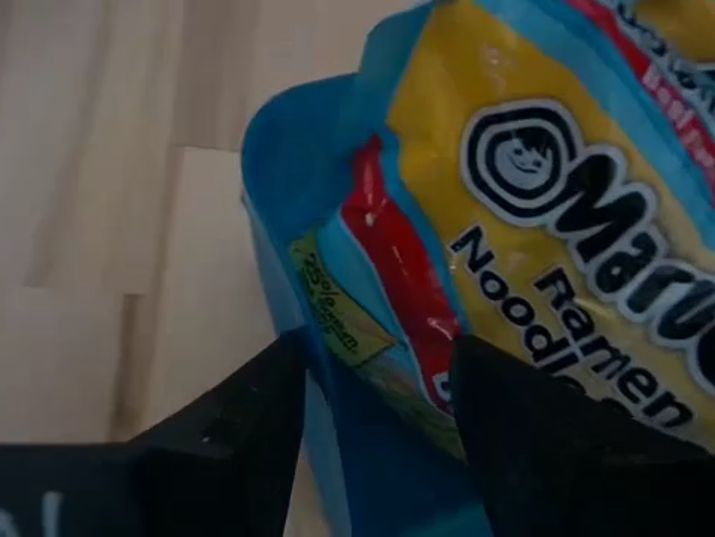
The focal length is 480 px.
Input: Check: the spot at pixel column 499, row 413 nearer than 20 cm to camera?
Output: yes
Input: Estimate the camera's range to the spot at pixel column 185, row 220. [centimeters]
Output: 15.7 cm
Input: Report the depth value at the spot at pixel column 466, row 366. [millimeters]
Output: 94 mm
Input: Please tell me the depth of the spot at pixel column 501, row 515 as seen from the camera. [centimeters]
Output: 8.2 cm
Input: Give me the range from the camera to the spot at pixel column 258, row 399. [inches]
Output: 2.8 in
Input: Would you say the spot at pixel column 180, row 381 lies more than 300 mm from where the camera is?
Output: no
